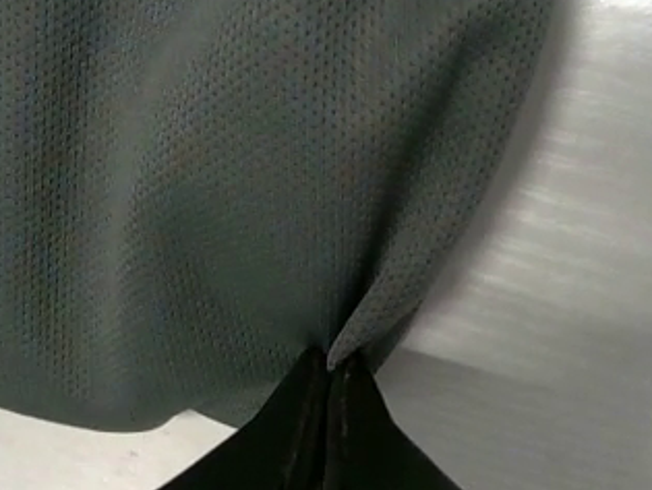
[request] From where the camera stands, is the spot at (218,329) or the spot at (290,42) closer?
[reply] the spot at (290,42)
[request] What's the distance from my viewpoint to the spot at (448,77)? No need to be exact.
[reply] 121 mm
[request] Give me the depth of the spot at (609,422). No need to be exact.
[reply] 134 mm
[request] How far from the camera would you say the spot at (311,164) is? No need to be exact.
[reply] 126 mm
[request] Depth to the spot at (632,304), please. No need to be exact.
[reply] 128 mm
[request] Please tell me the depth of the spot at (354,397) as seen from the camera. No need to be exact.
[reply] 114 mm
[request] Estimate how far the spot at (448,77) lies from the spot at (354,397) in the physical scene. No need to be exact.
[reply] 49 mm
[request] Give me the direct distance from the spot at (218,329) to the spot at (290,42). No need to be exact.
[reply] 53 mm
